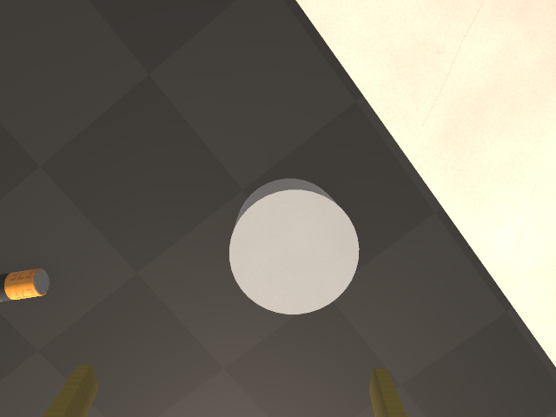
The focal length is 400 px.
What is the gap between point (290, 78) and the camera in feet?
0.49

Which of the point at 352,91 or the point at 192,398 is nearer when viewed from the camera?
the point at 352,91

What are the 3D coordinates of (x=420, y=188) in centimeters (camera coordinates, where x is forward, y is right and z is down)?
(15.9, 5.6, -0.8)

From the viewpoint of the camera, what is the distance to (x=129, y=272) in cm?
16.2

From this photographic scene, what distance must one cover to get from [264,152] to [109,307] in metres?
0.09

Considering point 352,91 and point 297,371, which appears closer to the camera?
point 352,91

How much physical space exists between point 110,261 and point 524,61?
17.6 cm

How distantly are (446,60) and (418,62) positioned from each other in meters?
0.01

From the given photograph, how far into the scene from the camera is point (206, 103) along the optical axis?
0.492ft

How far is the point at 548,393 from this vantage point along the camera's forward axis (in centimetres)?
17.8

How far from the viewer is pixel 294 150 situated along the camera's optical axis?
154 mm

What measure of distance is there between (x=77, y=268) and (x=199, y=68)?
0.09m

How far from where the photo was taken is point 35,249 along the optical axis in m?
0.16

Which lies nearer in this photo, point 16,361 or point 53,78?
point 53,78

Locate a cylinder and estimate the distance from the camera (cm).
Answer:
(293, 248), 13.1 cm

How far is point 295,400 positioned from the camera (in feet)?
0.57

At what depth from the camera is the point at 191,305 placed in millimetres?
165

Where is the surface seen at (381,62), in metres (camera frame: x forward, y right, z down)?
(0.150, 0.039, -0.054)
